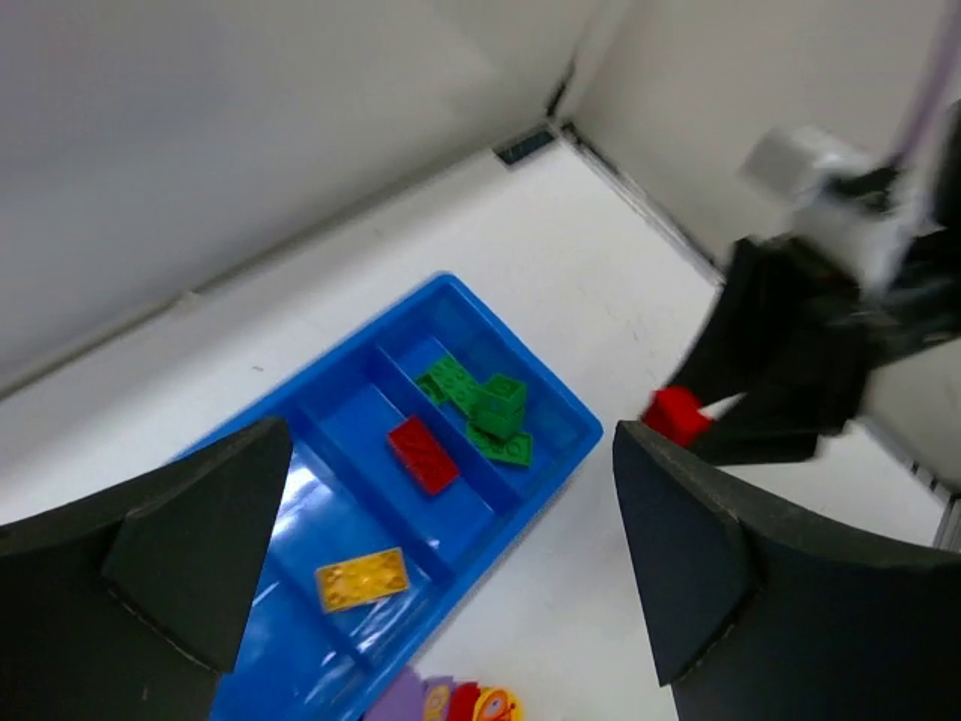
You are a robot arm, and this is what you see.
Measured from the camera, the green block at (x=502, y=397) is 51 centimetres away.
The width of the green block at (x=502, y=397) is 4 centimetres.
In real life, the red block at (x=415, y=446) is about 6 centimetres long.
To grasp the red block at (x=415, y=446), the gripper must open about 3 centimetres.
